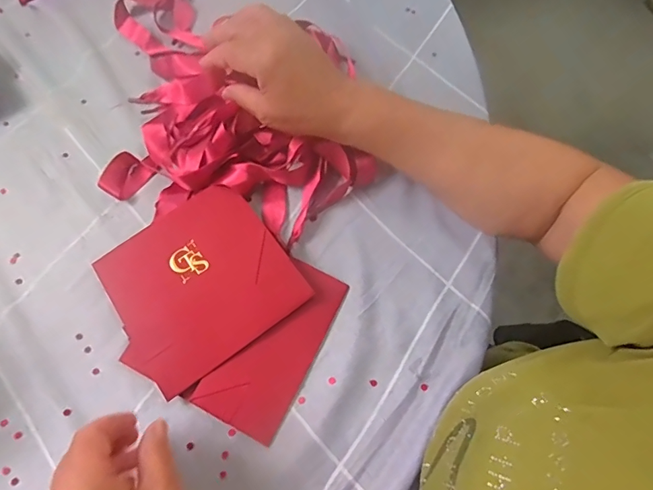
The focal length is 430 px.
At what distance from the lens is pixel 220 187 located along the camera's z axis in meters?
0.38

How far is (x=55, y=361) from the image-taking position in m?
0.35

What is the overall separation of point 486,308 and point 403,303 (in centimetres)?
6.8

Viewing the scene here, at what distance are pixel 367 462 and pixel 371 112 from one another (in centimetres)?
27.0

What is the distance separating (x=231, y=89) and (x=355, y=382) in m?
0.27

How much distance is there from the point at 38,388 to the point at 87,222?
149 millimetres

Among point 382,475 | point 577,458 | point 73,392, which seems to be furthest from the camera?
point 73,392

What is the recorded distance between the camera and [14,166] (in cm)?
43.0

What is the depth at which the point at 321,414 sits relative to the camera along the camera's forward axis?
1.072ft

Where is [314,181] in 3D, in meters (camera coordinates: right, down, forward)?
(-0.011, -0.058, 0.394)

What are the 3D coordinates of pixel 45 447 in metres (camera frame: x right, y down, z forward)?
(-0.215, 0.155, 0.329)

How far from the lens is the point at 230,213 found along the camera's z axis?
14.67 inches

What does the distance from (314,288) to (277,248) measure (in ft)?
0.15

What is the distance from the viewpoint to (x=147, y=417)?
32.9cm

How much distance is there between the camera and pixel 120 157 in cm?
40.5

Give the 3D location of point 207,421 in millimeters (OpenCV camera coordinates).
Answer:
(-92, 136, 332)

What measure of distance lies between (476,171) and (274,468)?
278 millimetres

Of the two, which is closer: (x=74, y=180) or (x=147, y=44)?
(x=74, y=180)

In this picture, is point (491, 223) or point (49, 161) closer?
point (491, 223)

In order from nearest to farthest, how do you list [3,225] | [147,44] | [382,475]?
1. [382,475]
2. [3,225]
3. [147,44]

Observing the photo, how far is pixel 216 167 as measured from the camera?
0.40 meters

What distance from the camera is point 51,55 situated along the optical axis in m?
0.48

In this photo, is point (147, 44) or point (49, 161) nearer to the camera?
point (49, 161)
